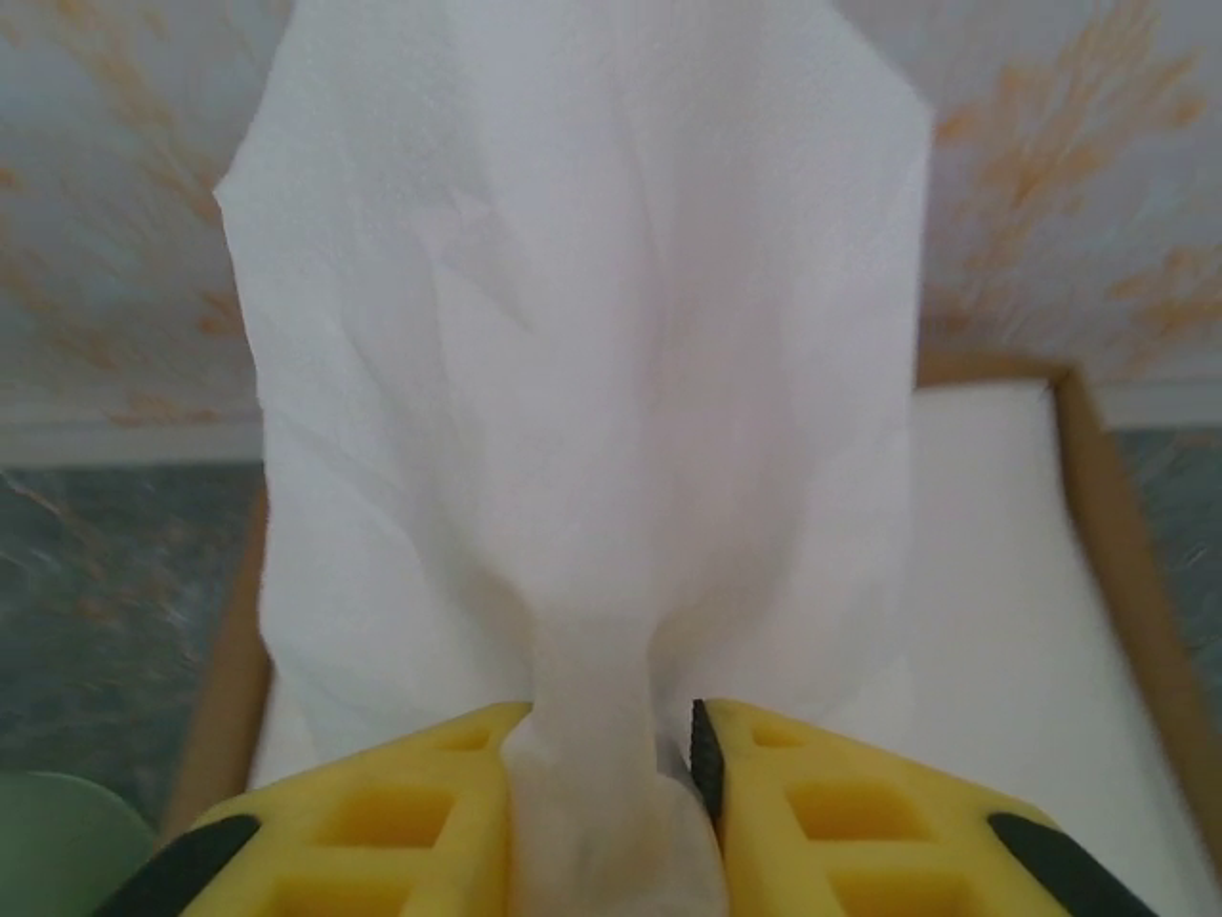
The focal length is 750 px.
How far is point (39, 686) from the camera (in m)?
0.22
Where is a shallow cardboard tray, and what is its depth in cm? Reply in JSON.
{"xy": [1129, 574], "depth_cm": 17.2}
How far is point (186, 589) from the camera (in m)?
0.23
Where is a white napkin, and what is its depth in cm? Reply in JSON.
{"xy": [573, 383], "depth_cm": 9.8}
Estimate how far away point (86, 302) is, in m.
0.23
